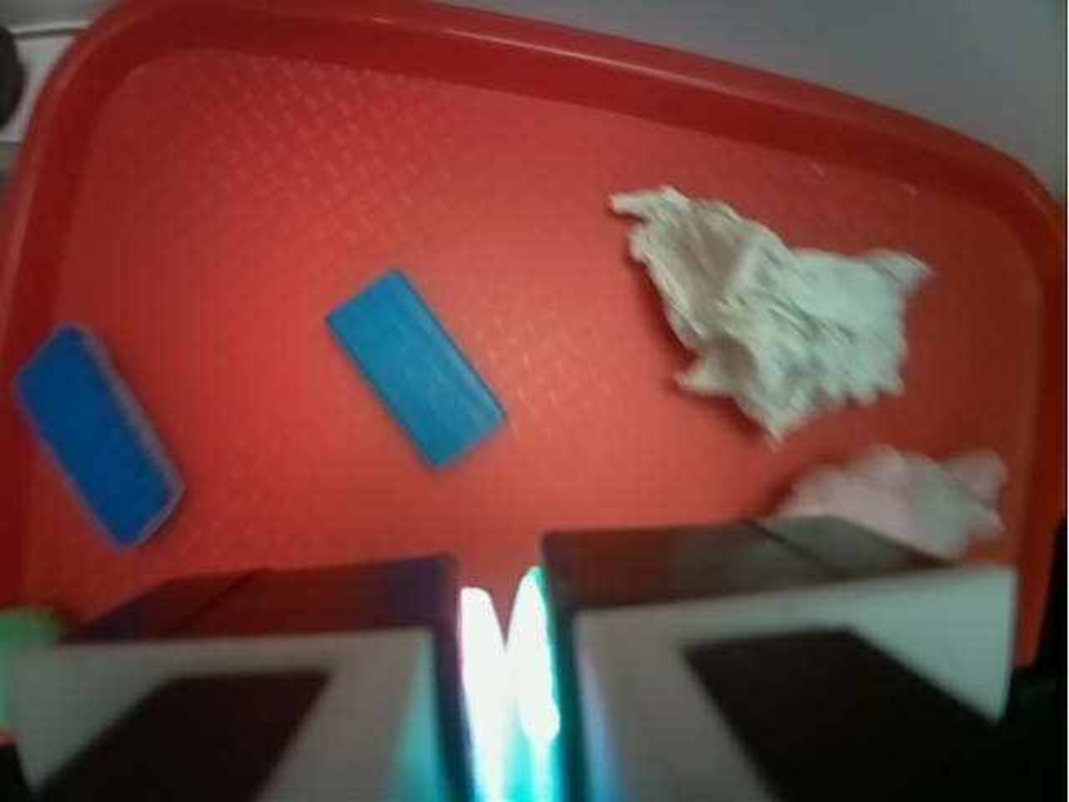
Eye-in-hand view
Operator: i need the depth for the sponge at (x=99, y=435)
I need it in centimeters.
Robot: about 16.6 centimeters
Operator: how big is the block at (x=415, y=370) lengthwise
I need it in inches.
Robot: about 2.4 inches
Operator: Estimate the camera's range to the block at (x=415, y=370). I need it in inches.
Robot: about 6.9 inches
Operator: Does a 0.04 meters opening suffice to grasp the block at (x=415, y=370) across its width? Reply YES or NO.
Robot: YES
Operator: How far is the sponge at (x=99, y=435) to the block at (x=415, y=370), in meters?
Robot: about 0.102 meters
